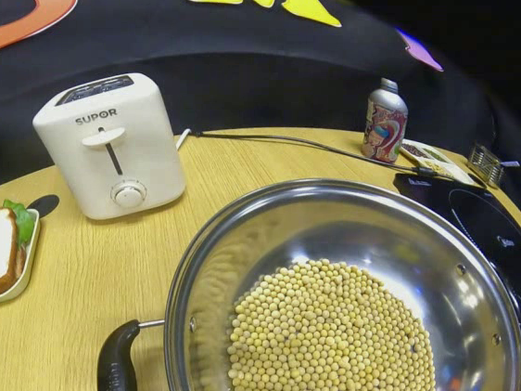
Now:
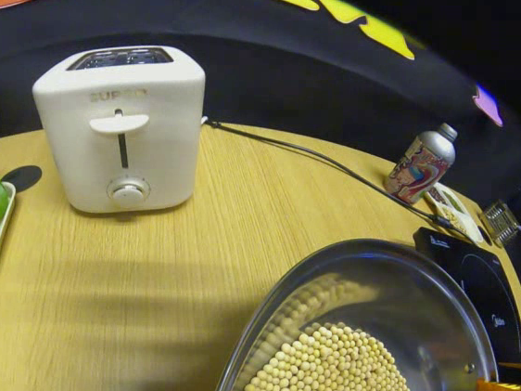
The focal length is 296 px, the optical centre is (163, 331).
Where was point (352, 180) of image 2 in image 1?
[330, 154]
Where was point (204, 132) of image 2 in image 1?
[190, 141]
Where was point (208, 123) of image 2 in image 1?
[192, 134]
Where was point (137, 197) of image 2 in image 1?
[136, 196]
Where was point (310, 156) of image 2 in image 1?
[287, 142]
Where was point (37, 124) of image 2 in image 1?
[46, 156]
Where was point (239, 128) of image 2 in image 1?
[219, 133]
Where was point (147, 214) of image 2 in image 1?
[151, 212]
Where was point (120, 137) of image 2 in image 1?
[109, 149]
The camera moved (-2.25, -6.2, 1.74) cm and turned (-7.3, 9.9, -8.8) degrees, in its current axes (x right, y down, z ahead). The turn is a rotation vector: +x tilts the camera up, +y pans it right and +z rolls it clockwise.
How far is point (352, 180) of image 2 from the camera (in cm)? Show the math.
In image 1: (330, 154)
Lens distortion: too large to triangulate
Estimated depth ≈ 30.3 cm
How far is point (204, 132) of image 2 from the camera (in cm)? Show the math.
In image 1: (190, 141)
Lens distortion: too large to triangulate
Estimated depth ≈ 32.0 cm
